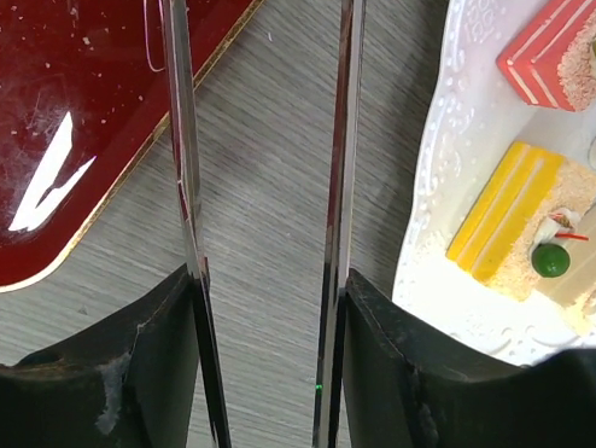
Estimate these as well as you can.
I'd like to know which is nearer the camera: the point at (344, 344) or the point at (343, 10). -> the point at (344, 344)
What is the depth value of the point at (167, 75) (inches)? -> about 6.5 inches
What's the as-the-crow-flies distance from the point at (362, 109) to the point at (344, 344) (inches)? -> about 4.4 inches
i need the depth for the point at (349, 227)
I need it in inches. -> about 7.9 inches
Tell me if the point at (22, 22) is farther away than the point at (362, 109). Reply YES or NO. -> NO
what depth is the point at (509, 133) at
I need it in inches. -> about 8.7 inches
